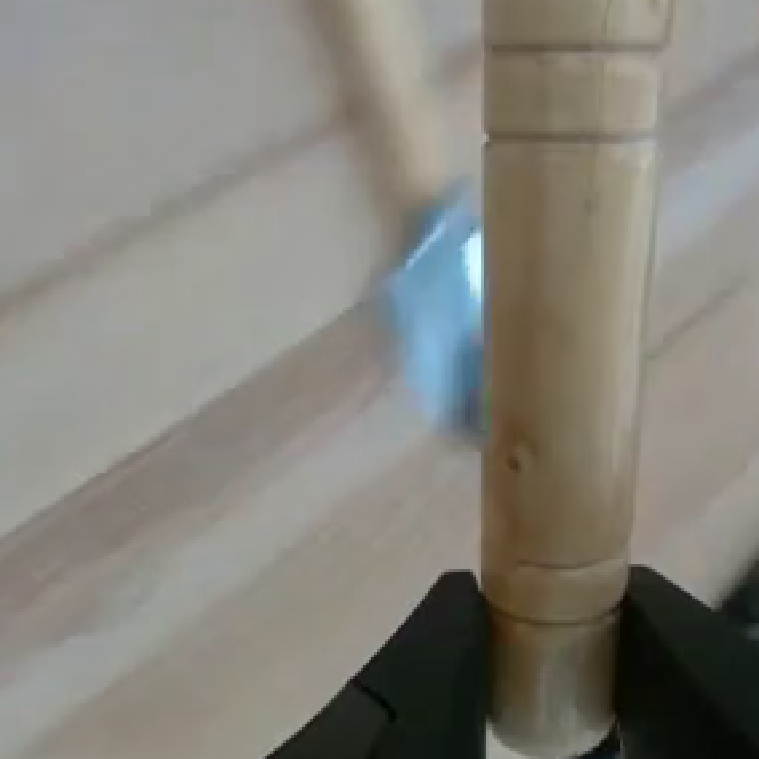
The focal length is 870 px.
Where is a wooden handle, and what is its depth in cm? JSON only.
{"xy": [575, 12], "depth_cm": 6.9}
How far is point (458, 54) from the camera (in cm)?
24.3
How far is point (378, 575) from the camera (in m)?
0.26
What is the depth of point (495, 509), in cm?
8.7
